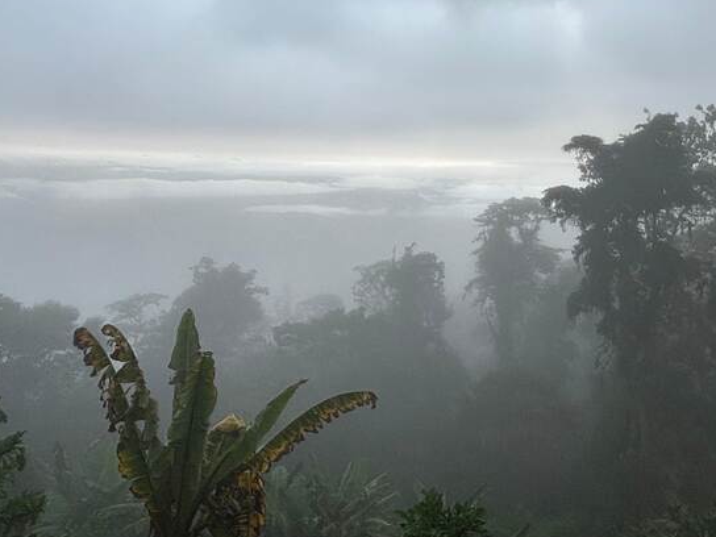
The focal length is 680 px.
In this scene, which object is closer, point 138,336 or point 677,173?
point 677,173

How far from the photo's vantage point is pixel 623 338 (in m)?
26.1

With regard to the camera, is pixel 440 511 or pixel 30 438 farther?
pixel 30 438

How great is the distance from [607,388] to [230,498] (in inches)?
1001

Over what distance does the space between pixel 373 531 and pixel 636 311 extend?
12.5 meters

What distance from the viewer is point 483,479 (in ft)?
107

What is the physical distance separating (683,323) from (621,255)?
381 cm

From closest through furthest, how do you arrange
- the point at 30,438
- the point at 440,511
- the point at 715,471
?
1. the point at 440,511
2. the point at 715,471
3. the point at 30,438

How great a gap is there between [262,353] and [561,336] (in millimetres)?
24384

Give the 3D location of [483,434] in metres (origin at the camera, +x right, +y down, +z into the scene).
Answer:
(6.46, 7.85, 34.24)

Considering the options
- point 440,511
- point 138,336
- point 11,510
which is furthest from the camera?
point 138,336

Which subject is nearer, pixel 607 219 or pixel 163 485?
pixel 163 485

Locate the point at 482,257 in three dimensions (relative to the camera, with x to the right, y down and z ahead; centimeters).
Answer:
(866, -82, 4547)

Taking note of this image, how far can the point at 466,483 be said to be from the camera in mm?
32638

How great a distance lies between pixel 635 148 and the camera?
81.9 feet

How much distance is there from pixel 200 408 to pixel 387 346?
3557cm

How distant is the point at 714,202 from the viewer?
87.2 ft

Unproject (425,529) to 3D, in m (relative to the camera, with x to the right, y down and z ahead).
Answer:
(1.11, 3.57, 10.36)

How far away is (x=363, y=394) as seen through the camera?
37.3 feet

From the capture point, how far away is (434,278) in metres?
47.5

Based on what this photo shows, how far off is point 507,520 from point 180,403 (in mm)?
19900

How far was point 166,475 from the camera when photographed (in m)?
11.3

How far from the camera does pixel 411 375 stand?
44.0m
